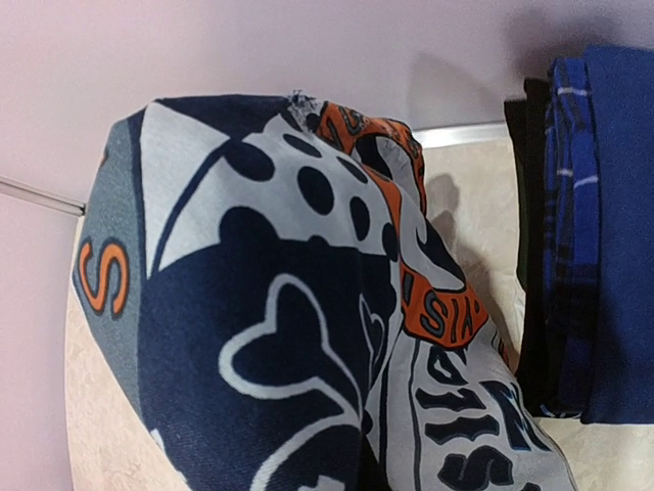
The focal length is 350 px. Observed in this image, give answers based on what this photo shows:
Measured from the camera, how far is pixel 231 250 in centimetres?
5.2

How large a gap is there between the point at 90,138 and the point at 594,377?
20.76 inches

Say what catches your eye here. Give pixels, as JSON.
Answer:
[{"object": "patterned garment", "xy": [267, 339]}]

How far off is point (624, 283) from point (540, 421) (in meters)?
0.175

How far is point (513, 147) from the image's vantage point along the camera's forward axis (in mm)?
274

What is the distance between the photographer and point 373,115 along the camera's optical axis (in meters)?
0.306

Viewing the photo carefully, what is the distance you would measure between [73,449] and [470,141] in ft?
3.033

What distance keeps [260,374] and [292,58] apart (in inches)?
9.76

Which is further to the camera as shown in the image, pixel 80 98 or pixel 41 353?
pixel 41 353

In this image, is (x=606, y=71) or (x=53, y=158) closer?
(x=606, y=71)

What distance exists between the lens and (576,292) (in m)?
0.146

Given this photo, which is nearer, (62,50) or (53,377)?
(62,50)

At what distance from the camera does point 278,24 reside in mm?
202

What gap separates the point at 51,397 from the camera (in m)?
0.569

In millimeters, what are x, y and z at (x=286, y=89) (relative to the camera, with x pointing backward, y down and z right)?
(-278, -132, -36)

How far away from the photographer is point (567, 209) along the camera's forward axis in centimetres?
16.4

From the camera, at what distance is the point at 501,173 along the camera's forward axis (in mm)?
283

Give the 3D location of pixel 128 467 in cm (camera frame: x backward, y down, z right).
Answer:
(-43.5, 37.6, -33.7)
